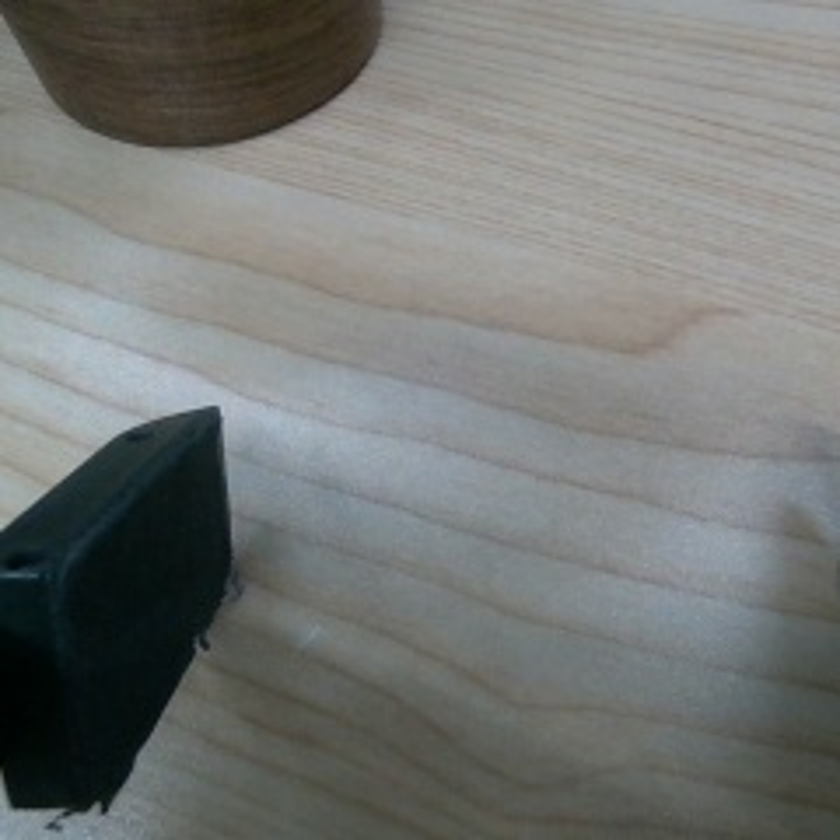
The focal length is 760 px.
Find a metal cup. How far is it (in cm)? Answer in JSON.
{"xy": [190, 61], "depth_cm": 12.1}
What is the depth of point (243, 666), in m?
0.10
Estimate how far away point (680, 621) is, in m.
0.10
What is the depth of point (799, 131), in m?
0.14
